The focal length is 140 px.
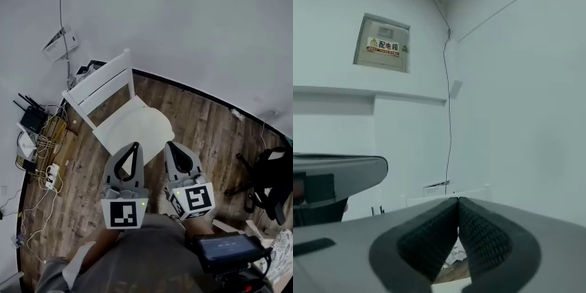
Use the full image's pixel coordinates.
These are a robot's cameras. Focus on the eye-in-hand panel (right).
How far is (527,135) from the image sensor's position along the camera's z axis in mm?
772

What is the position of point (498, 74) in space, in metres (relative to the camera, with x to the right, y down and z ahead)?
(0.425, -0.527, 0.886)

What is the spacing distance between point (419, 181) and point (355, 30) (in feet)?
4.255

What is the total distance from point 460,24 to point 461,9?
0.199m

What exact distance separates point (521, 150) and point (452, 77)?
0.875 m

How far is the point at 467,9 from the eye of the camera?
102.8 cm

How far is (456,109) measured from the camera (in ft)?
4.304

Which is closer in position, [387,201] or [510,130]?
[510,130]

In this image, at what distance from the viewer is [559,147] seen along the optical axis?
0.616 meters

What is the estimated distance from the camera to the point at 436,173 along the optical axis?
48.84 inches

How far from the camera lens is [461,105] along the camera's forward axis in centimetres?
125.3

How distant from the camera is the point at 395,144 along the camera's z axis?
3.497ft

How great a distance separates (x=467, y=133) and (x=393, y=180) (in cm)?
72.2

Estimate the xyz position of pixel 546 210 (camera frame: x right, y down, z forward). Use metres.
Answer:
(0.641, 0.415, 0.693)

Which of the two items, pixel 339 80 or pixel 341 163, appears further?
pixel 339 80

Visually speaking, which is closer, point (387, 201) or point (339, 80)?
point (339, 80)

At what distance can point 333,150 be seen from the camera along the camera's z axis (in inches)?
35.25
